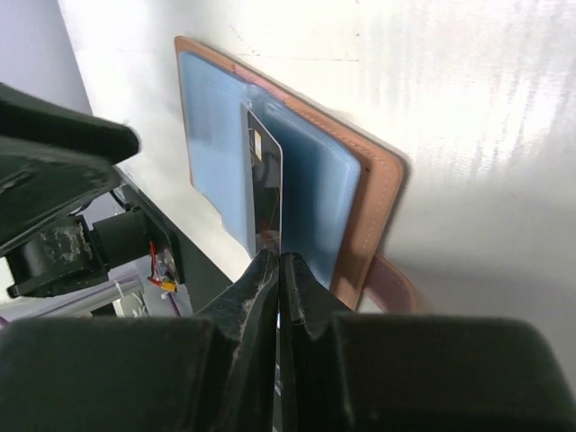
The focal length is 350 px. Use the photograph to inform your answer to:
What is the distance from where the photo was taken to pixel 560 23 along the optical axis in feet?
0.229

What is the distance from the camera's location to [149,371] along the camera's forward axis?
0.030m

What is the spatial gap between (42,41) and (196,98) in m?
0.528

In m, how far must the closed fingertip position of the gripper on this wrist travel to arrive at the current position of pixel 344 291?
0.033

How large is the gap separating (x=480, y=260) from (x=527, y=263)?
0.041 feet

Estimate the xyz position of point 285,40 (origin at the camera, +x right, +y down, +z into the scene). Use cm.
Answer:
(0.0, -6.8, 13.7)

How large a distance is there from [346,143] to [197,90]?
113 millimetres

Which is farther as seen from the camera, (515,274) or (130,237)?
(130,237)

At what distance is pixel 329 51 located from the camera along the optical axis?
0.396ft

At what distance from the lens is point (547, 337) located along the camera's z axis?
9.2cm

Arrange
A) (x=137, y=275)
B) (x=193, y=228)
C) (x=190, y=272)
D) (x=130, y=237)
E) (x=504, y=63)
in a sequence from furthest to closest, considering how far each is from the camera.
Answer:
(x=137, y=275)
(x=130, y=237)
(x=190, y=272)
(x=193, y=228)
(x=504, y=63)

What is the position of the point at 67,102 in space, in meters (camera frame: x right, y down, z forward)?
(-0.375, -0.191, 0.600)

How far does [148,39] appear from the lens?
0.838 feet

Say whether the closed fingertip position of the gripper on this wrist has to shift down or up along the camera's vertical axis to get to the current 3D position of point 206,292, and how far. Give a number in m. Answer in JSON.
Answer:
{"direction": "down", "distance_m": 0.060}

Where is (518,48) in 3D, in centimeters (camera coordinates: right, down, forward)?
(5.1, -3.6, 7.7)

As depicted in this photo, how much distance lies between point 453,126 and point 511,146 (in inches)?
0.61

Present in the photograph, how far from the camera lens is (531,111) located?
7.8 centimetres

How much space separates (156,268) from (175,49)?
32.1cm

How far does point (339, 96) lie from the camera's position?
0.124 metres

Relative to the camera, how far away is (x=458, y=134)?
3.69 inches

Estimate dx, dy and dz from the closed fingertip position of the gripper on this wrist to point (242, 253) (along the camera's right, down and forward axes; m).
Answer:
(-0.027, 0.009, 0.095)

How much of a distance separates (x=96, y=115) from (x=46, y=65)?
128 mm

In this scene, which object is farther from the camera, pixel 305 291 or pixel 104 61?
pixel 104 61

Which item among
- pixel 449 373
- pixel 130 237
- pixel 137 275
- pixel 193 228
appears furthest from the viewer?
pixel 137 275

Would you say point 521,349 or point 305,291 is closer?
point 521,349

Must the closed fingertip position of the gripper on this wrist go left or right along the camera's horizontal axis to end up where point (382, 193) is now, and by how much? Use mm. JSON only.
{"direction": "right", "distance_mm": 35}

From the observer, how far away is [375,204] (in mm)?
124
